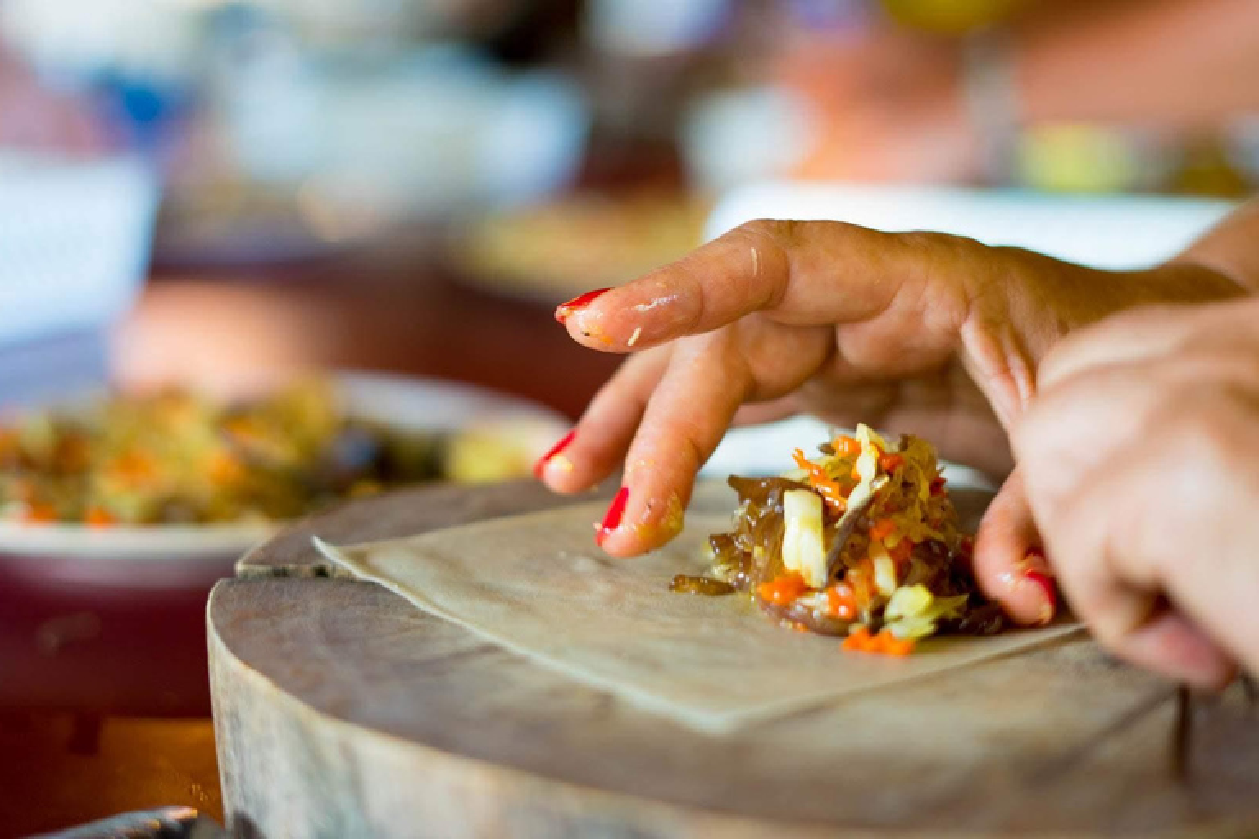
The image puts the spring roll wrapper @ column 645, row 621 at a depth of 46.6 centimetres.
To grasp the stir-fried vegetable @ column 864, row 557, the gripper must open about 6.8 centimetres.
